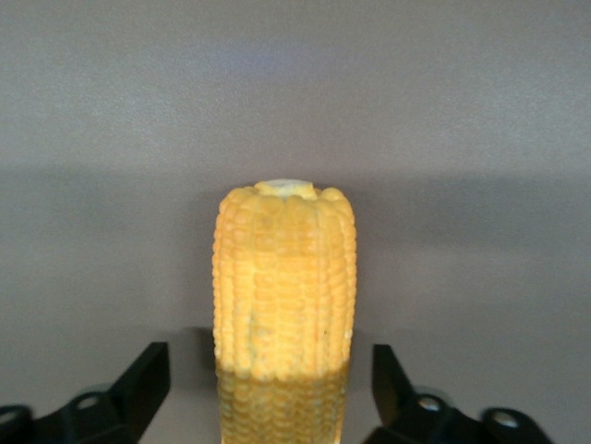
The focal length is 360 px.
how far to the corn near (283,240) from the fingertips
About 7.8 centimetres.

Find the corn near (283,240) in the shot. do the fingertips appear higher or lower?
Lower.

